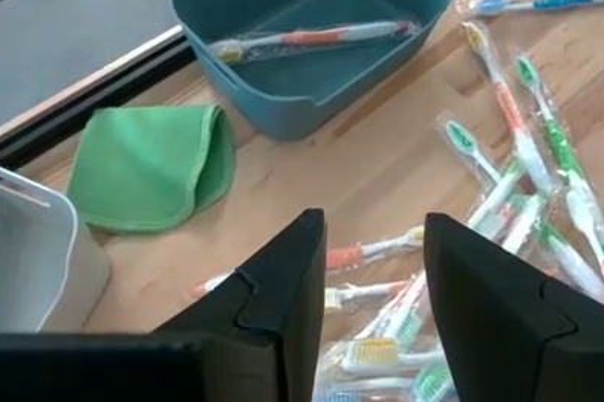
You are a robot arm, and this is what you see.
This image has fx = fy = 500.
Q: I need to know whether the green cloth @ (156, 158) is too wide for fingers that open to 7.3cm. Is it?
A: yes
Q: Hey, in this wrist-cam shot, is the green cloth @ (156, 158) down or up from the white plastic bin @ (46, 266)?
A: up
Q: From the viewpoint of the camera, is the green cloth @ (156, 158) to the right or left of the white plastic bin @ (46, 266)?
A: right
